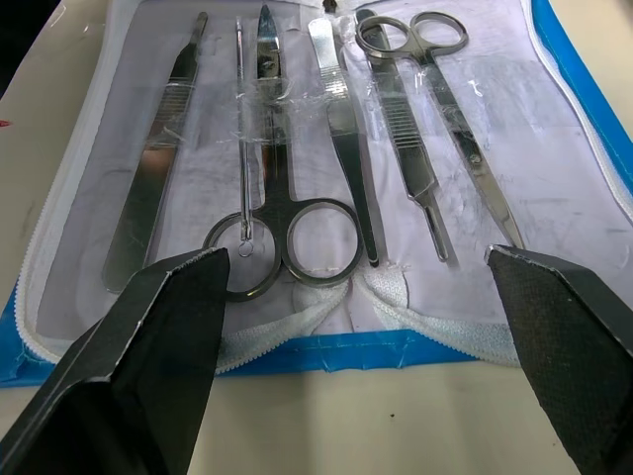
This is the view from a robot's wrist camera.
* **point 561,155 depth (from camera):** 0.115 m
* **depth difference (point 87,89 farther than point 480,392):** 0.063 m
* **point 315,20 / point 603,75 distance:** 0.108 m
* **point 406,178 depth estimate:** 0.115 m
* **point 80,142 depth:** 0.132 m
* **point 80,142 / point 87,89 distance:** 0.030 m
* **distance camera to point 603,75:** 0.135 m
